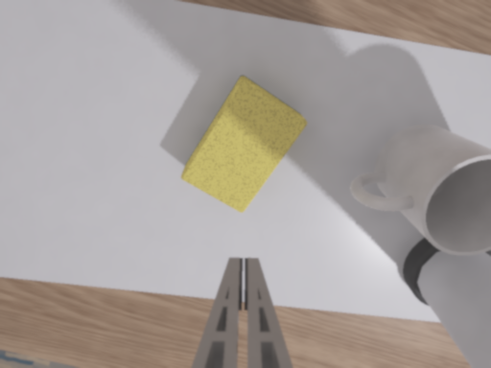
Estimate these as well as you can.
Does reaching point (63, 77) mean moving the hand left or right? Reply in plain English. -> To grasp point (63, 77), the jaws have to slide left.
Distance of the sponge at (243, 145) from the gripper fingertips in centimetres? Reply in plain English. -> The sponge at (243, 145) lies roughly 16.6 centimeters from the fingertips.
you need to point at point (444, 310) - up or down in your camera picture? Reply in plain English. -> As shown by the wrist cam, the gripper reaches point (444, 310) in aim by moving down.
